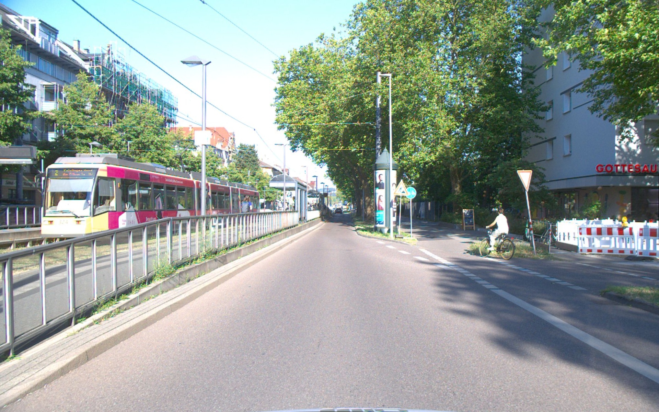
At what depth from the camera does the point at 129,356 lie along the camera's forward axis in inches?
241

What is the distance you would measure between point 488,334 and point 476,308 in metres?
1.98

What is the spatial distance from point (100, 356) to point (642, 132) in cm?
3186

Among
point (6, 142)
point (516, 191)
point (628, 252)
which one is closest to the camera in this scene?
point (628, 252)

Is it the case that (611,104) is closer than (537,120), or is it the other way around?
(611,104)

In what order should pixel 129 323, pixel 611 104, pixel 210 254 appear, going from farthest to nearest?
pixel 611 104 → pixel 210 254 → pixel 129 323

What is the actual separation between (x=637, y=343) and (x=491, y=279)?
6599mm

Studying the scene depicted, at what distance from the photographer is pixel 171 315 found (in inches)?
315

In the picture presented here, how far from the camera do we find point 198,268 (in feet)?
37.5

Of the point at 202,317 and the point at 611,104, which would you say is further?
the point at 611,104

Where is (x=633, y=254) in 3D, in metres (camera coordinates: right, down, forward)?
(9.95, 1.64, 18.49)

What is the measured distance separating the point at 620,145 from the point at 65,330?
31.1 metres

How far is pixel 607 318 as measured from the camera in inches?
334

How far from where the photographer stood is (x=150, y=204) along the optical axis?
25.5m

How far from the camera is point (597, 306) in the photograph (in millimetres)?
9686

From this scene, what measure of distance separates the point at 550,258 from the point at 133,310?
51.4ft

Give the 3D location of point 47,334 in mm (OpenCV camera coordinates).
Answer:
(-3077, 1341, 5927)

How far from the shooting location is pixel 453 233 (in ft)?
115

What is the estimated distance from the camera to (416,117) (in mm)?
38162

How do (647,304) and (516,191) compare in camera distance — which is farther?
(516,191)

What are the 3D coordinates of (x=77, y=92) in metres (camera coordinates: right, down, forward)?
(-27.40, -11.19, 58.95)

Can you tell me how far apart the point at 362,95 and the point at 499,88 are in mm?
11256

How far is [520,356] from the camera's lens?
6.17m
